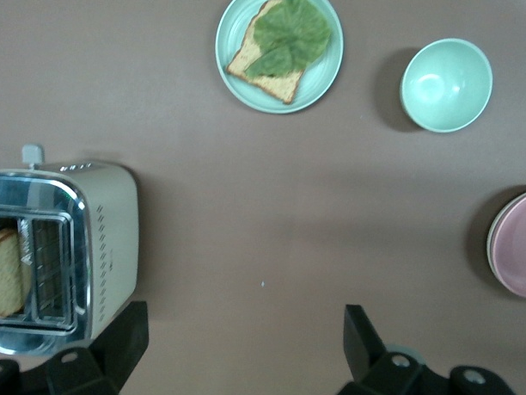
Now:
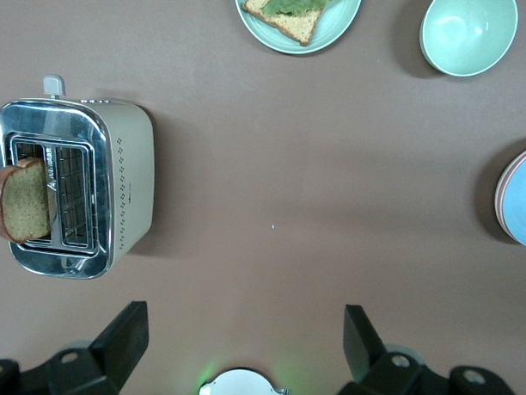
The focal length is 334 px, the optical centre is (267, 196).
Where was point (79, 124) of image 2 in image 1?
[57, 195]
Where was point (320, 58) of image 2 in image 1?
[303, 115]
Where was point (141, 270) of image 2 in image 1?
hidden
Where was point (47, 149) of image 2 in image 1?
[23, 221]
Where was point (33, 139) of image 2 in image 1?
[9, 212]
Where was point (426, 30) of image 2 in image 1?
[406, 88]
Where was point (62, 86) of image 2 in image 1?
[41, 154]
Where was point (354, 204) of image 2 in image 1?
[345, 258]
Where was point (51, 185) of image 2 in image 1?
[27, 258]
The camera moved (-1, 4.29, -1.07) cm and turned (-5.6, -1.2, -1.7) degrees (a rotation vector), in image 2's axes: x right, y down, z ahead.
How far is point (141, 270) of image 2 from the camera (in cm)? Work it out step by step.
Match in image 1: hidden, so can't triangulate
Depth by eye ≈ 66.7 cm
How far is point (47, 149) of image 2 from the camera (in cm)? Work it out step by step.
Match in image 1: (23, 221)
Lens distortion: small
With the camera's turn undone = (23, 221) rotated by (5.6, 1.2, 1.7) degrees = (34, 181)
Disparity in y = 181 - 149 = 32 px
Pixels from centre = 181 - 196 = -15 px
Depth = (focal length * move down - pixels from centre * move ahead) / disparity = (334 * 4.29 - (-15) * (-1.07)) / 32 = (1432.86 - 16.05) / 32 = 1416.81 / 32 = 44.3 cm
